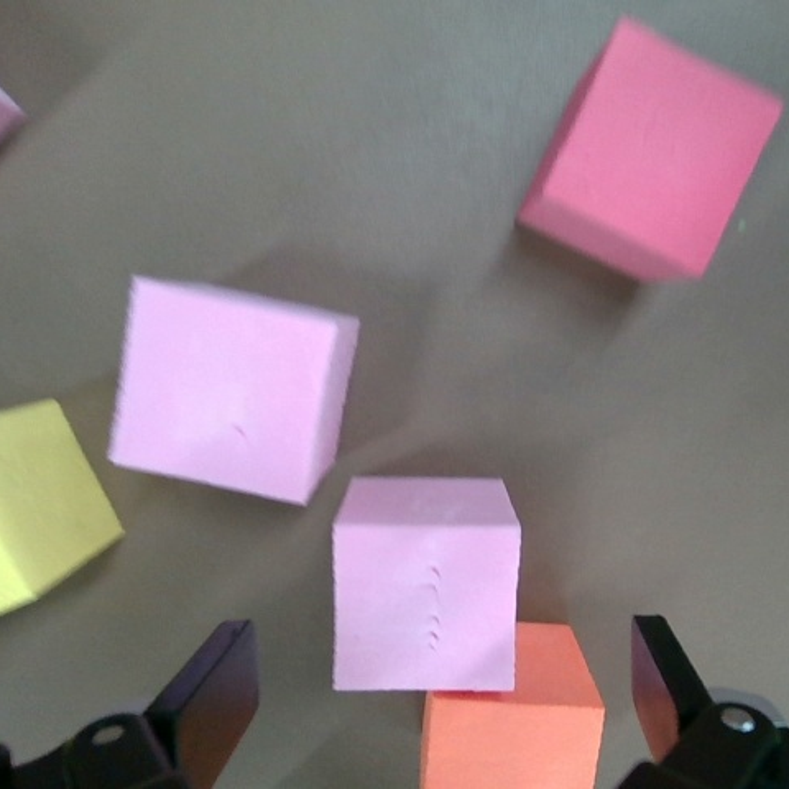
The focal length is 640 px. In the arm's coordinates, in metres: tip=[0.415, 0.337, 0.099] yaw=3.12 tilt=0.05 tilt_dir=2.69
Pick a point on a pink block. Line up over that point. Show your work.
Pink block: at (426, 581)
Spot straight below the gripper: (446, 556)
Offset right in the image ≈ -0.007 m
Offset up in the image ≈ -0.008 m
Image right, in the arm's axes = (cos(yaw), sin(yaw)) = (cos(3.12), sin(3.12)) = (-1.000, 0.022)
Image up, in the arm's axes = (-sin(yaw), cos(yaw)) = (-0.022, -1.000)
Move = offset right * image right + offset up * image up = -0.007 * (-1.000, 0.022) + (-0.008) * (-0.022, -1.000) = (0.007, 0.008) m
Target = tip + move = (0.415, 0.337) + (0.007, 0.008) = (0.422, 0.345) m
Length of the move = sqrt(0.007^2 + 0.008^2) = 0.011 m
Lined up to begin with (within 0.02 m)? 0.011 < 0.02, so yes
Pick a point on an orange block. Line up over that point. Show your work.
Orange block: at (510, 717)
Spot straight below the gripper: (446, 556)
Offset right in the image ≈ 0.021 m
Offset up in the image ≈ -0.061 m
Image right, in the arm's axes = (cos(yaw), sin(yaw)) = (cos(3.12), sin(3.12)) = (-1.000, 0.022)
Image up, in the arm's axes = (-sin(yaw), cos(yaw)) = (-0.022, -1.000)
Move = offset right * image right + offset up * image up = 0.021 * (-1.000, 0.022) + (-0.061) * (-0.022, -1.000) = (-0.020, 0.061) m
Target = tip + move = (0.415, 0.337) + (-0.020, 0.061) = (0.395, 0.398) m
Length of the move = sqrt((-0.020)^2 + 0.061^2) = 0.064 m
Lined up to begin with (within 0.02 m)? 0.064 >= 0.02, so no
